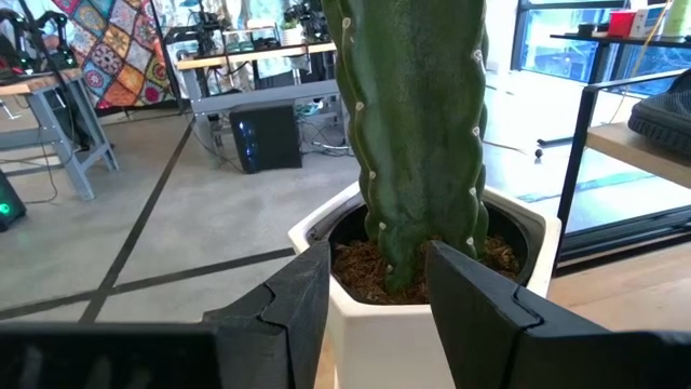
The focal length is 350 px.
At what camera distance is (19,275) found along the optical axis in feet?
5.804

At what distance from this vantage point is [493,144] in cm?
276.8

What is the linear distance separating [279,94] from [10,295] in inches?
76.32

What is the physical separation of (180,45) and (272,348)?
3.128 meters

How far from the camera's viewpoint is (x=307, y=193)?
2311 mm

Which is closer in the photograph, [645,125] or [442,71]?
[442,71]

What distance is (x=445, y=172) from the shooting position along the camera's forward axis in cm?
15.1

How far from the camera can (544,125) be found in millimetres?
2924

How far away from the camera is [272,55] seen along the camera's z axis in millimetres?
2414

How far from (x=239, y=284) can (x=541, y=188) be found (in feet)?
5.899

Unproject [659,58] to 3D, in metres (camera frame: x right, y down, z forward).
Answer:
(1.764, -0.791, 1.967)

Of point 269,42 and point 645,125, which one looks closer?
point 645,125

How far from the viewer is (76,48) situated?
13.680ft

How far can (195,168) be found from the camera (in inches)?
114.11

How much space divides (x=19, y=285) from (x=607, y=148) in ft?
7.688

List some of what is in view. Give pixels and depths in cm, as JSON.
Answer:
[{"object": "green cactus", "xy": [410, 129], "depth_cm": 14.4}]

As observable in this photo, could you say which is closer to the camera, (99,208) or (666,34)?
(666,34)

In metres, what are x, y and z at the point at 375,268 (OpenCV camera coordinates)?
(0.014, 0.036, 0.180)
